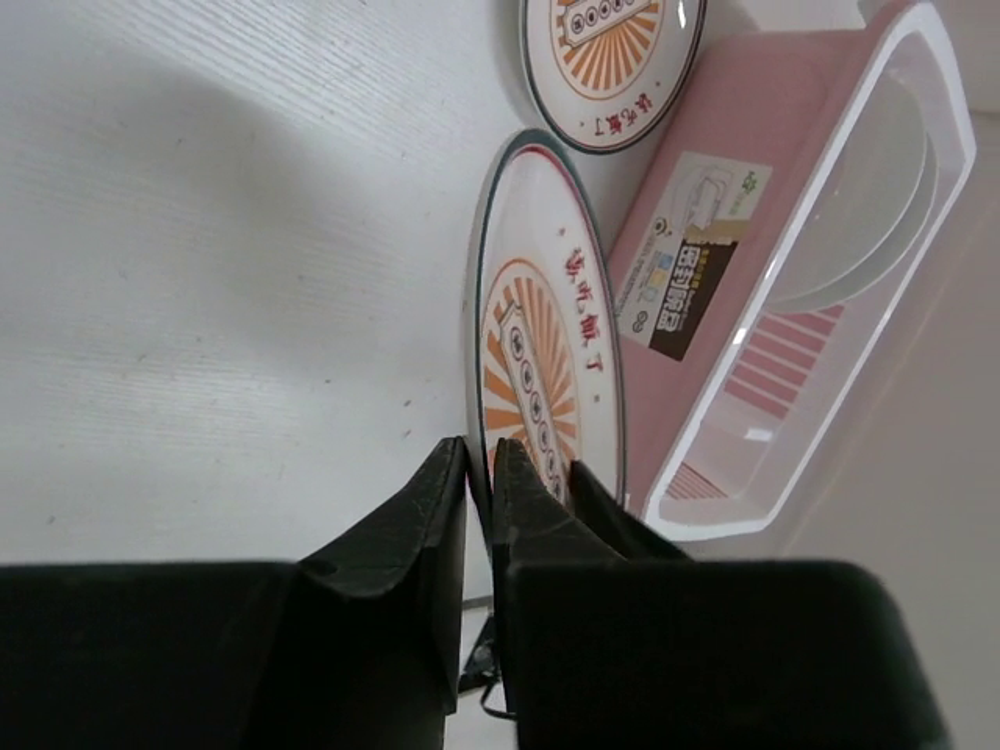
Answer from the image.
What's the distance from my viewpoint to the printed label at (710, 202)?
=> About 45.0 centimetres from the camera.
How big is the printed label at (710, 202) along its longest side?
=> My estimate is 14.8 centimetres.
